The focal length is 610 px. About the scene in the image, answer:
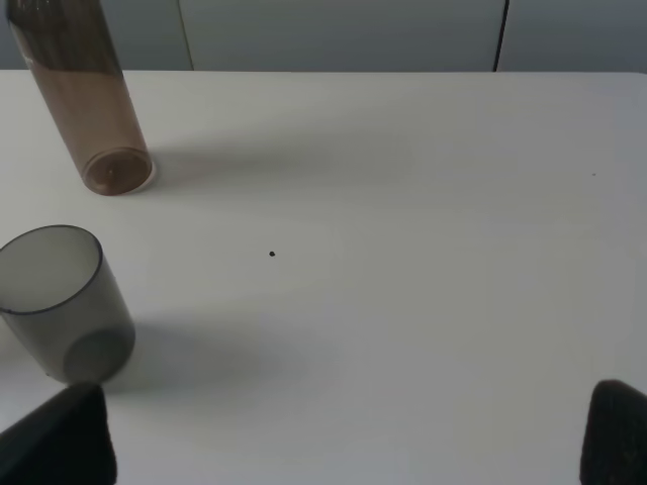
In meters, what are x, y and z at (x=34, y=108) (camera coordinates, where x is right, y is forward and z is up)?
(-0.299, 0.640, 0.139)

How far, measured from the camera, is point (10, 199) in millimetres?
548

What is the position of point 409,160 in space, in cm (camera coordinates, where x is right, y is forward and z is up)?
(7.8, 57.0, 7.7)

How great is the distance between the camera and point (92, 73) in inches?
18.54

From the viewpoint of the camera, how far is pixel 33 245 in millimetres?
397

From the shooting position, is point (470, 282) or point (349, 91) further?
point (349, 91)

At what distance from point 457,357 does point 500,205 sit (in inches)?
6.22

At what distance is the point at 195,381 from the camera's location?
422 millimetres

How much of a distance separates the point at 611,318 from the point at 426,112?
0.274 m

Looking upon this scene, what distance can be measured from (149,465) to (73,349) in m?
0.086

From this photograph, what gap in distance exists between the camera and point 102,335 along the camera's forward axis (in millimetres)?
393

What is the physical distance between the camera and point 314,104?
63.7cm

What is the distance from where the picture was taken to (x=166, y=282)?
1.576 feet

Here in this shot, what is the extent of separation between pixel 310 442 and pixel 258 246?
0.566 ft

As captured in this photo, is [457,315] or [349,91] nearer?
[457,315]

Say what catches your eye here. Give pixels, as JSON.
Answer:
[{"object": "grey cup", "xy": [61, 301]}]

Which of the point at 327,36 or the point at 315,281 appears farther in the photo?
the point at 327,36

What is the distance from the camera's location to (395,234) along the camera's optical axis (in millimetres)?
507
